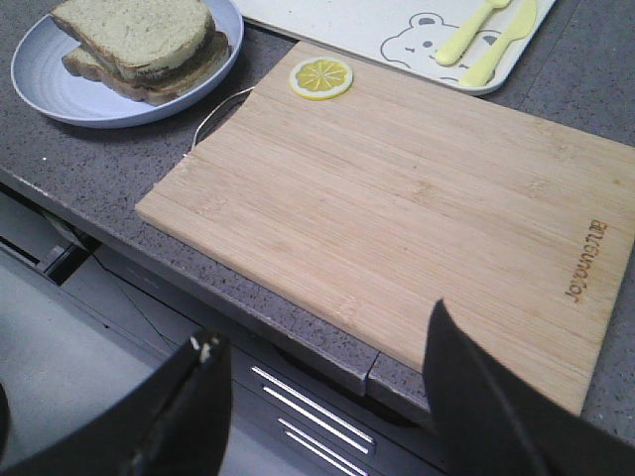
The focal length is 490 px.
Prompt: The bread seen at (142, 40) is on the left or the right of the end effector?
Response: left

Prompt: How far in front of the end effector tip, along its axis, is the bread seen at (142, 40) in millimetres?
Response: Close to 366 millimeters.

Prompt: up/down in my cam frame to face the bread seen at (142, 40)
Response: Up from the camera's view.

